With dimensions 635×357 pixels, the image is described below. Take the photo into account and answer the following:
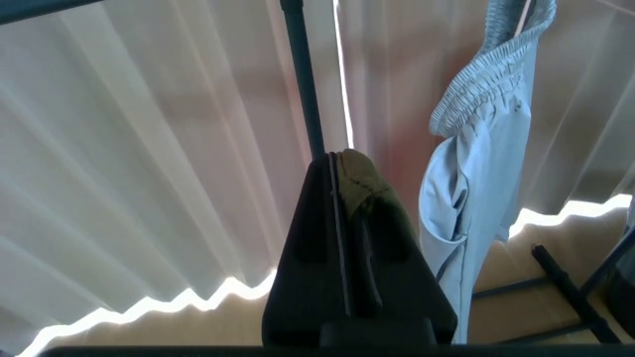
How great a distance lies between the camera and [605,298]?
980 millimetres

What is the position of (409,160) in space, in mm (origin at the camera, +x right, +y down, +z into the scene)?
(253, -44, 846)

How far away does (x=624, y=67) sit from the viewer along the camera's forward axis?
73.9 cm

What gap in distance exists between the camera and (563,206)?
3.584ft

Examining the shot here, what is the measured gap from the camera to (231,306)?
1164mm

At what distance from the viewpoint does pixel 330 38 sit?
602 mm

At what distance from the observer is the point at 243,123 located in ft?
2.238

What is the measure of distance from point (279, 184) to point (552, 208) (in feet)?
3.112

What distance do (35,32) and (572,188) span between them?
4.601 ft

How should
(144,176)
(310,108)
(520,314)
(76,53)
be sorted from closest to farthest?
(310,108), (76,53), (144,176), (520,314)

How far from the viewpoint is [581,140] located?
87.5 cm

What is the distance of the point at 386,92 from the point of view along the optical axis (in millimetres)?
693

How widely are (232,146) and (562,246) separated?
46.03 inches

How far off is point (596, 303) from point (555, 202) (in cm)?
32.6

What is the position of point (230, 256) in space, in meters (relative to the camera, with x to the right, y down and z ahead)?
(-0.254, 0.246, 1.000)

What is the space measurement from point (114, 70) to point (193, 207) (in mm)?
374

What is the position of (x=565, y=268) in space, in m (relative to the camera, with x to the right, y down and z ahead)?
(0.848, 0.308, 1.069)

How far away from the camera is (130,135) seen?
25.84 inches

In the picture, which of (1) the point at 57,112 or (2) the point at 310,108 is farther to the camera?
(1) the point at 57,112

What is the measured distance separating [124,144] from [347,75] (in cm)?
48.1

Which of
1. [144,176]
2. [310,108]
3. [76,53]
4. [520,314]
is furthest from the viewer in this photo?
[520,314]

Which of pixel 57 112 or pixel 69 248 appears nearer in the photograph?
pixel 57 112
